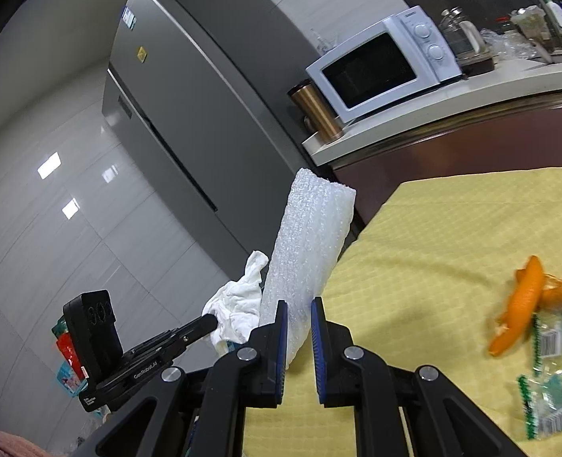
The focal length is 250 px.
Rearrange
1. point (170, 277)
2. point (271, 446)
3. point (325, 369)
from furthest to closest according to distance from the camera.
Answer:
point (170, 277) → point (271, 446) → point (325, 369)

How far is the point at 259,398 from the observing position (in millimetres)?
64

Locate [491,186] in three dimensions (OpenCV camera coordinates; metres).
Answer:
(0.271, -0.062, 0.226)

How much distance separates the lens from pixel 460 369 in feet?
0.385

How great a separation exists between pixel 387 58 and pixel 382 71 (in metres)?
0.051

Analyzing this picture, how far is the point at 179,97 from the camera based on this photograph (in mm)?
688

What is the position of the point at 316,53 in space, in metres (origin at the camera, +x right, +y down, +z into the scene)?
(0.146, -0.806, 0.903)

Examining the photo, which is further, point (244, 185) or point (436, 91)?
point (244, 185)

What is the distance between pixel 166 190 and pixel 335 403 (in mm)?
1276

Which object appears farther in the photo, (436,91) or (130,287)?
(130,287)

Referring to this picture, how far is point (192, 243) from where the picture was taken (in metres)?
1.352

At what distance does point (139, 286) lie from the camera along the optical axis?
3.716ft

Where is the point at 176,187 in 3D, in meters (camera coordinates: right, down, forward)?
(-0.496, -0.201, 1.076)

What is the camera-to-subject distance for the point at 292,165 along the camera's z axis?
66.8 centimetres

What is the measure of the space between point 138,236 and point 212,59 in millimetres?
997

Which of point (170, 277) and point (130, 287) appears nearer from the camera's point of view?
point (130, 287)

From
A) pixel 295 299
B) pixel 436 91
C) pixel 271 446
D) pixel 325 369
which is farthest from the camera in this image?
pixel 436 91

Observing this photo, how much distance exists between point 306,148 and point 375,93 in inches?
11.71

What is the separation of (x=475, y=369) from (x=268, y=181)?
0.696m

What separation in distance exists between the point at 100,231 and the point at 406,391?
4.670ft

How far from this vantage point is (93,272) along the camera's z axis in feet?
3.260

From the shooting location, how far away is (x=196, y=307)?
1.305 metres

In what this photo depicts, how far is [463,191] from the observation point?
0.258 m
